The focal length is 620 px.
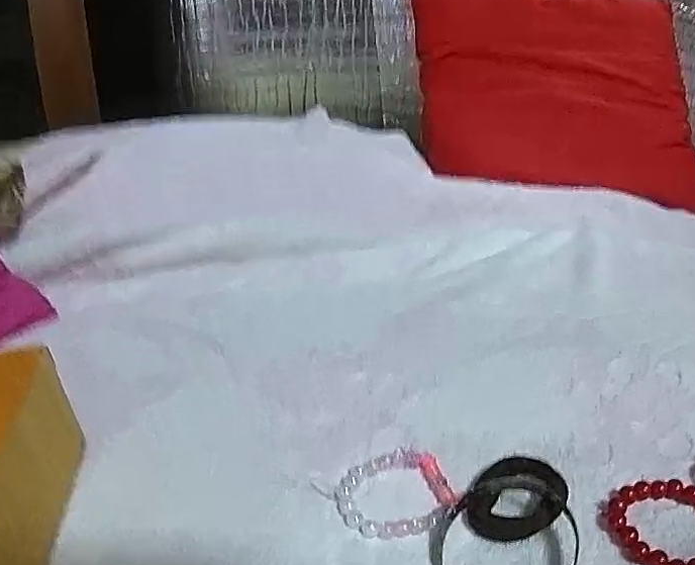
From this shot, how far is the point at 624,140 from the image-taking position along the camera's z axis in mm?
767

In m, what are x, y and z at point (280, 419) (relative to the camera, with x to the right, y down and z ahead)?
(-0.035, 0.071, 0.316)

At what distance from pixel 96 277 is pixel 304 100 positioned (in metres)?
0.588

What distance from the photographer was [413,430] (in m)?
0.306

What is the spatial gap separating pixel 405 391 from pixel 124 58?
0.813m

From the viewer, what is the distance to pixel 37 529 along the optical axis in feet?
0.743

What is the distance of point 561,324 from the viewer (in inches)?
15.67

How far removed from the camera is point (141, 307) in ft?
1.512

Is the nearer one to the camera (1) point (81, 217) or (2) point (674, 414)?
(2) point (674, 414)

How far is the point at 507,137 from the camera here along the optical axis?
77.6 centimetres

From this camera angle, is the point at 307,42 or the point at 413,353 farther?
the point at 307,42

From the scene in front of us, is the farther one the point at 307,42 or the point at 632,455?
the point at 307,42

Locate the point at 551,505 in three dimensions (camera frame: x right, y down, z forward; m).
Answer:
(0.093, 0.096, 0.255)

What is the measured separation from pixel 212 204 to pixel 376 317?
0.224 metres

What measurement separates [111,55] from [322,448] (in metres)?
0.808

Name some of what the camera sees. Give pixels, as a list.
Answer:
- metal bangle [505,551]
- pink-and-white bead bracelet [394,495]
- red bead bracelet [672,531]

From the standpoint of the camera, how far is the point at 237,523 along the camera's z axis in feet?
0.828

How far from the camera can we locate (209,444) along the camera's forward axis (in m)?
0.300
